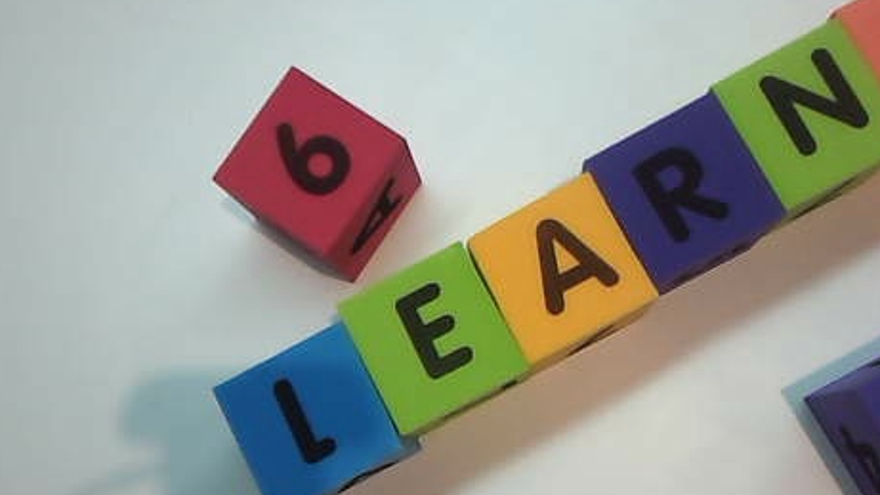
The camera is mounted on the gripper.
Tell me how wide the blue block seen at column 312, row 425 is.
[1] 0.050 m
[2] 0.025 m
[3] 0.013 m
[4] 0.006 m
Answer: 1
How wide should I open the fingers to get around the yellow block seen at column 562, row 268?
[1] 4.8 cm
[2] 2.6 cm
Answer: 1
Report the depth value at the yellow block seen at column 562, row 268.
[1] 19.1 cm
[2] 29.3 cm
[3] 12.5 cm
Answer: 2
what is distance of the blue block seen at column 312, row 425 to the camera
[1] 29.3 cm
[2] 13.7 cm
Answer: 1
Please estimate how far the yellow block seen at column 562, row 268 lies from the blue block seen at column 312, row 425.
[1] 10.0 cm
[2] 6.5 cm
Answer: 1
